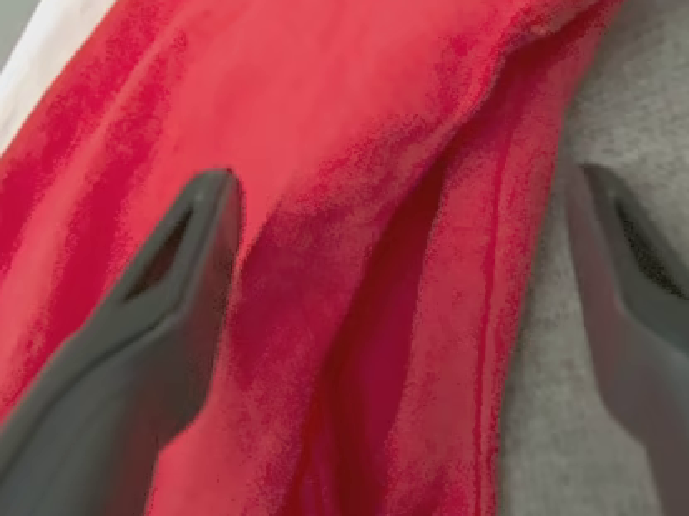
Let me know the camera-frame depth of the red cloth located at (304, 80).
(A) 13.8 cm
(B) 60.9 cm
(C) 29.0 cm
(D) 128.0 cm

(A)

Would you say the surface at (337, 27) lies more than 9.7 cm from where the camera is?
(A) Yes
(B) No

(A)

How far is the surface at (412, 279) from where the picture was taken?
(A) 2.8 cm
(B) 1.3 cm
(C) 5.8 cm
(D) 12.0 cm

(D)

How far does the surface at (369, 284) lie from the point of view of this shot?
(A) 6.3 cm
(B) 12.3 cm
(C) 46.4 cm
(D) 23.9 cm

(B)

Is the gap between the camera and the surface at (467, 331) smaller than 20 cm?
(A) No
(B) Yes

(B)

